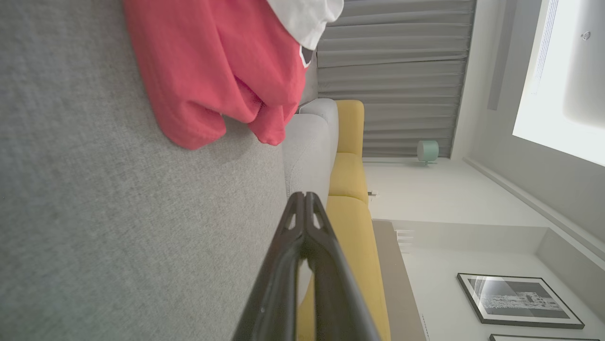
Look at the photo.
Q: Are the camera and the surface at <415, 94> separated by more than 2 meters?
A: Yes.
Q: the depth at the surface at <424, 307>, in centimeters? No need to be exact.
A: 153 centimeters, roughly.
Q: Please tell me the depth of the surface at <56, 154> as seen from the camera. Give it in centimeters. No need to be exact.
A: I'd say 9 centimeters.
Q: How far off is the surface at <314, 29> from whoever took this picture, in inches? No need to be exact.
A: Around 6 inches.
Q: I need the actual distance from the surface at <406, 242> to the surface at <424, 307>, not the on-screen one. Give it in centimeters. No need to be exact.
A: Straight line: 60 centimeters.
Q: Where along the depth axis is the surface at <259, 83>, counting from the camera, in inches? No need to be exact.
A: Estimated at 6 inches.
